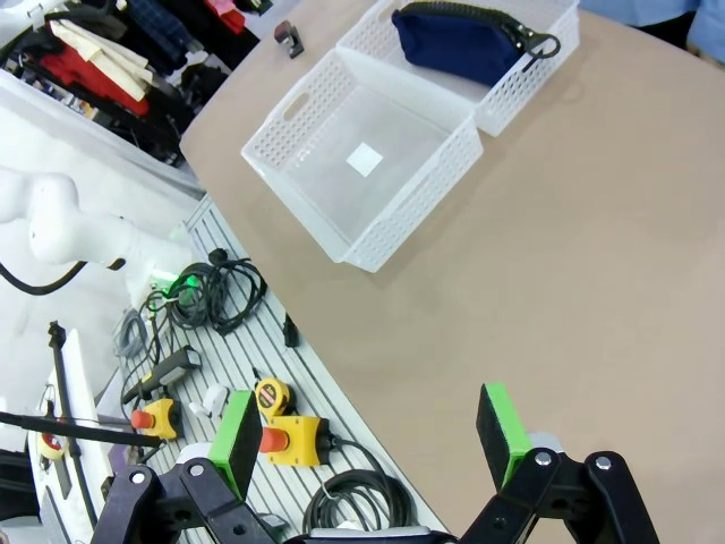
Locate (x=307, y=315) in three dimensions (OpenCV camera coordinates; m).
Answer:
(-0.069, 0.045, 0.512)

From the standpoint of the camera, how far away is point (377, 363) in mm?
441

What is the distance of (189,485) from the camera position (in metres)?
0.08

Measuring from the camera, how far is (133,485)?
80 mm

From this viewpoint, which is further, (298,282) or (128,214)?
(128,214)

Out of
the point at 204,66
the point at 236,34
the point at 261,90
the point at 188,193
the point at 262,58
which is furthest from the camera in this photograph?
the point at 204,66

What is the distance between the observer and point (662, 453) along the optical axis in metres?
0.27

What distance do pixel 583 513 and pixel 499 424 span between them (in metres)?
0.04

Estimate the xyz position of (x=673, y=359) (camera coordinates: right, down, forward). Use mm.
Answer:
(274, 71, 285)

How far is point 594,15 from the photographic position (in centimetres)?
42.0

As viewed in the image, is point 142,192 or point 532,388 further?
point 142,192

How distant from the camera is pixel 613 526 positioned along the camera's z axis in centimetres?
6.7

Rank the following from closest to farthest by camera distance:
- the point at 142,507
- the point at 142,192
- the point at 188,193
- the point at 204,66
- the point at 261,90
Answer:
1. the point at 142,507
2. the point at 261,90
3. the point at 142,192
4. the point at 188,193
5. the point at 204,66

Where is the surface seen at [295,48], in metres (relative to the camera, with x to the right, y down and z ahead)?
(-0.134, -0.459, 0.723)

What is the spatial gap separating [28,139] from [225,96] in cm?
120.7

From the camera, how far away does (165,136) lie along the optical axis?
216.3 cm

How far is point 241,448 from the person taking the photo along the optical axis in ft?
0.35

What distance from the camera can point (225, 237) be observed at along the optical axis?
0.88 metres

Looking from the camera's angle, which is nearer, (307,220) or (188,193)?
(307,220)

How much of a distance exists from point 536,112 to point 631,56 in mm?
160

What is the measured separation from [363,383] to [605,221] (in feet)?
1.00

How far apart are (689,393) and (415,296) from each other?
298 millimetres

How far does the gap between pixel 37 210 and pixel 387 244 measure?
68.3cm
